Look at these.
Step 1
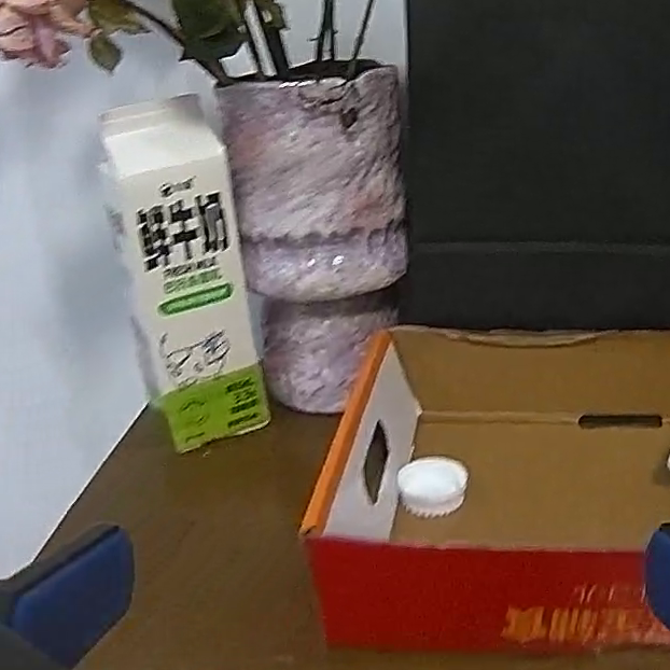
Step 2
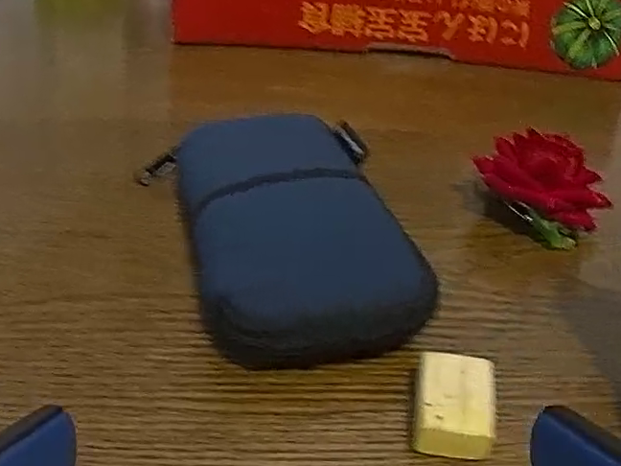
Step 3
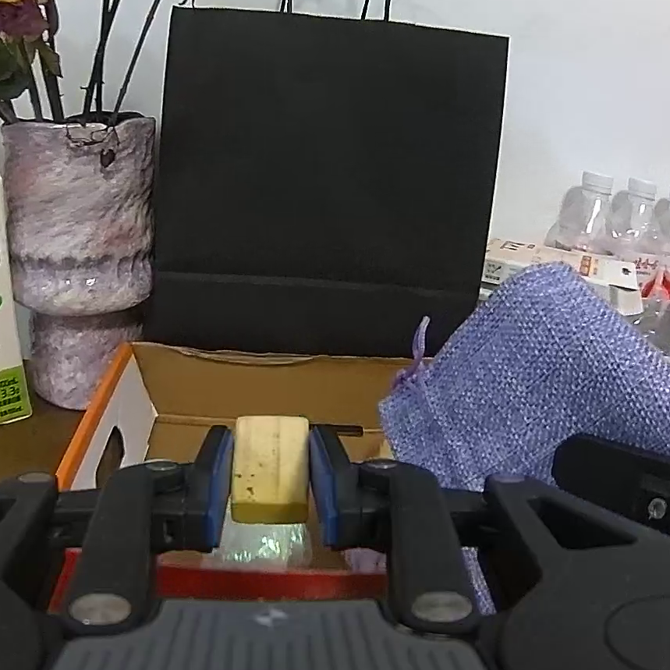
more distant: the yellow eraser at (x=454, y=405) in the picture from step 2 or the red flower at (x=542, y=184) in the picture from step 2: The red flower
